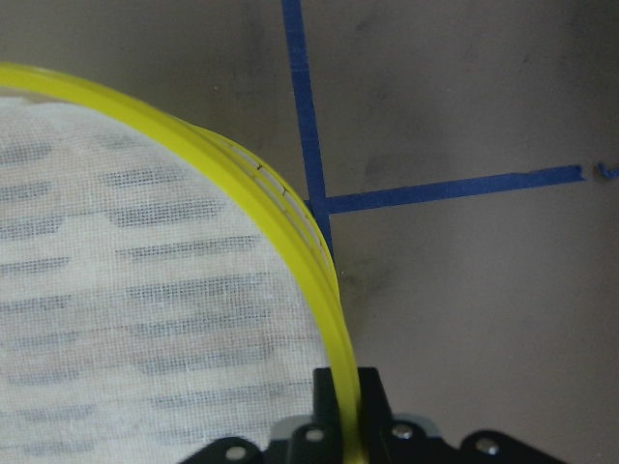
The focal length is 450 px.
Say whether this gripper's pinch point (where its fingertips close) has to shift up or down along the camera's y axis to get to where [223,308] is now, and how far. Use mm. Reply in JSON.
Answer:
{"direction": "up", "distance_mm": 29}

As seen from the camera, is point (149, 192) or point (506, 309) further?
point (506, 309)

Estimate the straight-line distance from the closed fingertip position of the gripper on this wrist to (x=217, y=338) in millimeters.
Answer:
55

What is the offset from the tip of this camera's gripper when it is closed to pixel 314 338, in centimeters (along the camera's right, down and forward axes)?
(-1.1, -1.9, 0.7)

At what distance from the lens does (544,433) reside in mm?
292

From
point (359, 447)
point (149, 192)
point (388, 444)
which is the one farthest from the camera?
point (149, 192)

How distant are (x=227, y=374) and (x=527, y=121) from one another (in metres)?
0.210

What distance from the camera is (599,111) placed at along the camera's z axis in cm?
25.3

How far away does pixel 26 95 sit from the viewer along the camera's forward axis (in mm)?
153

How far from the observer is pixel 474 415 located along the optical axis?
11.39 inches

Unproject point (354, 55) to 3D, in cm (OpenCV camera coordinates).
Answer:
(2.2, -9.6, 24.7)

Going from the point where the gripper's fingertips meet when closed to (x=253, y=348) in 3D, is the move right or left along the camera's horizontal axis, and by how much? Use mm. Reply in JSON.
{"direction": "left", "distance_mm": 35}

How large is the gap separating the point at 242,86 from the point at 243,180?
135 mm

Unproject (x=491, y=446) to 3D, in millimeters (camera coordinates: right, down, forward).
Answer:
(41, 51, 104)

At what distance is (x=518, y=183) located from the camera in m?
0.261

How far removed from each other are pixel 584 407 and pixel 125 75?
1.141 feet

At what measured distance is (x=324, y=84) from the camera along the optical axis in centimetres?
25.0

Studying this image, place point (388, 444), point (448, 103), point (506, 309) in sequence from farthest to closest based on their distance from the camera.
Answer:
1. point (506, 309)
2. point (448, 103)
3. point (388, 444)

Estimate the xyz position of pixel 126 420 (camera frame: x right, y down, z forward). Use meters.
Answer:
(-0.078, 0.079, 0.183)

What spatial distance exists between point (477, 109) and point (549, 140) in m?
0.046

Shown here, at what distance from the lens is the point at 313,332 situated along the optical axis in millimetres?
166

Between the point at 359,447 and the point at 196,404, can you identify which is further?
the point at 196,404

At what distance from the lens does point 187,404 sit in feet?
0.588

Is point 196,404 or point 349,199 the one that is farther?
point 349,199

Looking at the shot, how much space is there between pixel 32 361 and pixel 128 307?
0.047m

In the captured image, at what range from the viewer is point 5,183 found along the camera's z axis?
6.84 inches

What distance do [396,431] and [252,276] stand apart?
0.258ft
